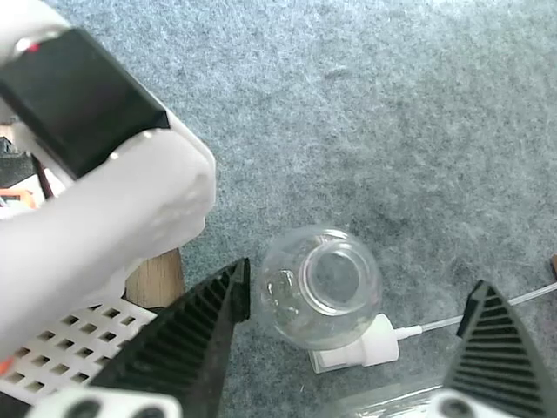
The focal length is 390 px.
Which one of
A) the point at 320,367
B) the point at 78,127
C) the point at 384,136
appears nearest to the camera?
the point at 78,127

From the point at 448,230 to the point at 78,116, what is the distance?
215mm

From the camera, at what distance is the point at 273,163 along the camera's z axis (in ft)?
0.766

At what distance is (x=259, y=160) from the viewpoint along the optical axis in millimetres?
233

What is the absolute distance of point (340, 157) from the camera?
9.52 inches

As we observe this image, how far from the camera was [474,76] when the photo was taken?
278 mm

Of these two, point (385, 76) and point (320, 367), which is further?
point (385, 76)

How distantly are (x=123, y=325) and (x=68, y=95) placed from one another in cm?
11.9

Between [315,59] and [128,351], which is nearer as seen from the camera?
[128,351]

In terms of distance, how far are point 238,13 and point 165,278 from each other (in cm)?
17.9

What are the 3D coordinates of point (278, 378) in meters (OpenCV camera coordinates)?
(-0.005, 0.085, 0.198)

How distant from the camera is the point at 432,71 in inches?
10.72

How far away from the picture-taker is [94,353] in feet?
0.536

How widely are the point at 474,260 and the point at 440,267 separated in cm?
2.3

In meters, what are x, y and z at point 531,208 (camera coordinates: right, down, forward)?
(0.156, -0.001, 0.252)

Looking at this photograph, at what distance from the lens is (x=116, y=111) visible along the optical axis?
8.0cm

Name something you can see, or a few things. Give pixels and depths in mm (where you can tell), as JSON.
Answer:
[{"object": "grey felt table", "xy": [418, 104], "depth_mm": 262}, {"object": "uncapped clear bottle", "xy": [321, 282]}]

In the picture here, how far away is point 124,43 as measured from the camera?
0.786ft
